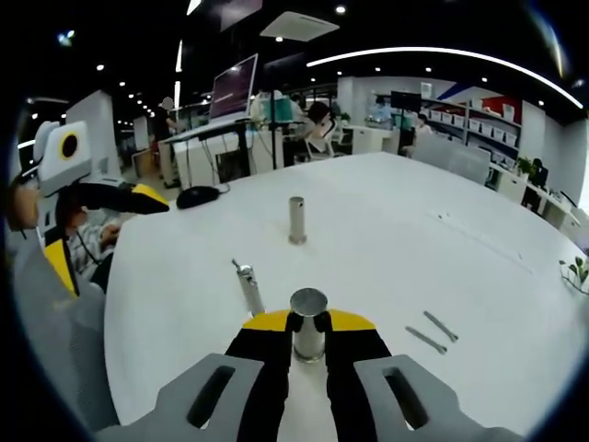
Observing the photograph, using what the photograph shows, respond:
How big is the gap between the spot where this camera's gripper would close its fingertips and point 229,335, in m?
0.088

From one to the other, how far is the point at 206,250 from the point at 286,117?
1.773m

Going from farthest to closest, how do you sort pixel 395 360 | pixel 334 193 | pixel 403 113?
pixel 403 113 → pixel 334 193 → pixel 395 360

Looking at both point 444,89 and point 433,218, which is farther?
point 444,89

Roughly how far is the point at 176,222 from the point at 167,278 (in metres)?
0.167

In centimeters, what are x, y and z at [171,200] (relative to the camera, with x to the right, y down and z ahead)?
(-193.4, -36.4, 236.5)

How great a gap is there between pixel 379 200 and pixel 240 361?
0.412 meters

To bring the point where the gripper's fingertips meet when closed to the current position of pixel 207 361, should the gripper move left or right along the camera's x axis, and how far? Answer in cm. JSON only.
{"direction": "left", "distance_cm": 3.8}

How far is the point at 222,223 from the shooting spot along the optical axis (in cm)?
32.7

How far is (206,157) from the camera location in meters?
1.699

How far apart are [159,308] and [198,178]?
1.941m

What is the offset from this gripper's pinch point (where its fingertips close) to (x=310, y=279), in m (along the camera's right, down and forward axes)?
(0.003, 0.000, 0.092)

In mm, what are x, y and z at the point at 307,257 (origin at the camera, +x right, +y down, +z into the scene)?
(5, 42, 252)

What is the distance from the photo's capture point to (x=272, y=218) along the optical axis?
33.8 centimetres

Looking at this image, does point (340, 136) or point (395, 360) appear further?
point (340, 136)

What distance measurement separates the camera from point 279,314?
0.100 meters

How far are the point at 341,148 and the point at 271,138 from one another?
2200 millimetres

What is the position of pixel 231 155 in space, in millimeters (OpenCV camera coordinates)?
(-881, -849, 2150)

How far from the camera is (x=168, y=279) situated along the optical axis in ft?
0.675

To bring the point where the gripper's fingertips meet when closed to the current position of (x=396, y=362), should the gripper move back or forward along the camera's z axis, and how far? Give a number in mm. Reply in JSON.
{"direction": "back", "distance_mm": 75}

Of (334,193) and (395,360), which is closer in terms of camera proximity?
(395,360)

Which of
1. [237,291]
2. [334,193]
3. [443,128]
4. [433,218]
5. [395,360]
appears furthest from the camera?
[443,128]

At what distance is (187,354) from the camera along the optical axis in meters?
0.126

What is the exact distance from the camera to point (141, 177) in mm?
3465

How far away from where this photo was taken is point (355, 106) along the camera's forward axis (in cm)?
484.6

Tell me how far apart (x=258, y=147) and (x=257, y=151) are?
4.1 cm

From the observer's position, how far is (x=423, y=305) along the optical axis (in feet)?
0.567
